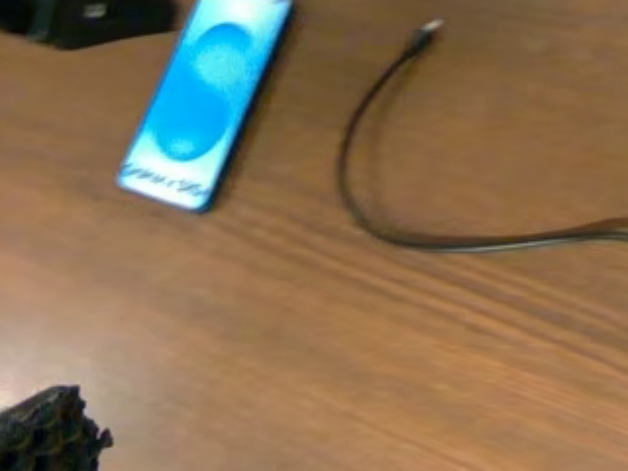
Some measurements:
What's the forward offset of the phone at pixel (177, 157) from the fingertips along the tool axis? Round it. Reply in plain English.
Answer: 32 cm forward.
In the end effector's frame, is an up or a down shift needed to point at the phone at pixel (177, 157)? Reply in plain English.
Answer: Shift down.
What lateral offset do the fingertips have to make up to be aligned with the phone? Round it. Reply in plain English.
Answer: It comes to 15 cm left.
